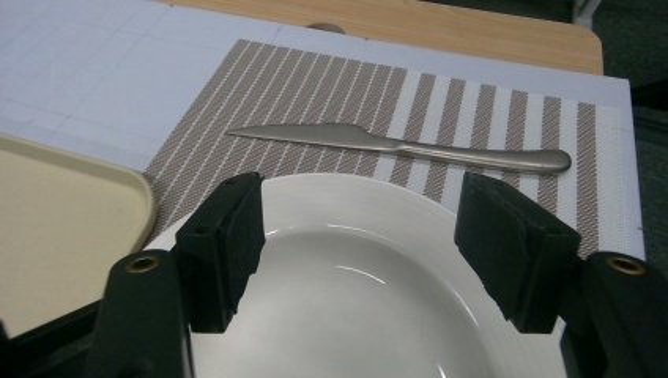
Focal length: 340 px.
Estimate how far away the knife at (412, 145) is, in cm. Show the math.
Real size ≈ 21.9 cm
Edges: (245, 126), (571, 165)
Apparent size = √((571 − 245)² + (165 − 126)²) = 328 px
Distance = focal length × real size ÷ apparent size = 340 × 21.9 ÷ 328 = 22.7 cm
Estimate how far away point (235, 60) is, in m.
0.288
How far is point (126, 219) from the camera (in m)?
0.213
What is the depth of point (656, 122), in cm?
101.5
